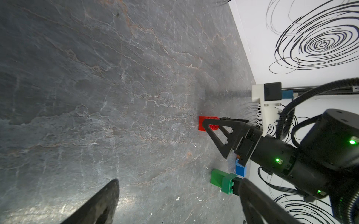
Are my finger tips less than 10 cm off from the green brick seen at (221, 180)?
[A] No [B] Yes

[A]

